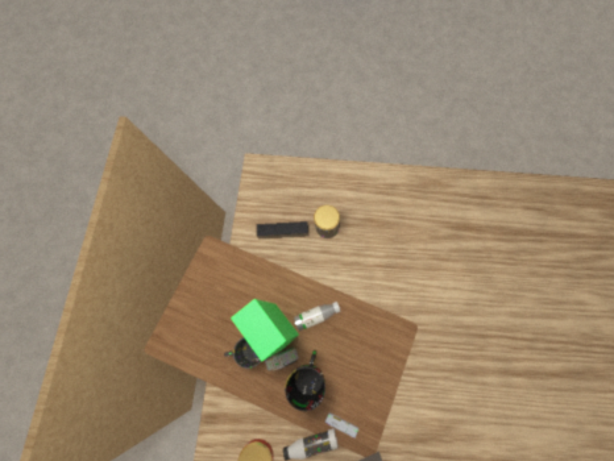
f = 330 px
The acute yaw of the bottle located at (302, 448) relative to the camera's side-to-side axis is 14 degrees.
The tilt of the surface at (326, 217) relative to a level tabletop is 0 degrees.
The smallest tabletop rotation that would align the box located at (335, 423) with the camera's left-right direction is 27 degrees.
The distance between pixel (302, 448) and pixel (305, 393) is 12.4 centimetres.
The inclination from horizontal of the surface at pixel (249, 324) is 0 degrees.
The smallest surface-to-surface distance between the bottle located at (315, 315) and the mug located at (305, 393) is 6.4 centimetres.
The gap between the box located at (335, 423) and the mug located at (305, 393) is 5.6 centimetres.
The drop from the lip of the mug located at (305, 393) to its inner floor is 12.1 centimetres.
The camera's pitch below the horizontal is 74 degrees.
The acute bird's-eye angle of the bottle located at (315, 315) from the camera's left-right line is 21 degrees.
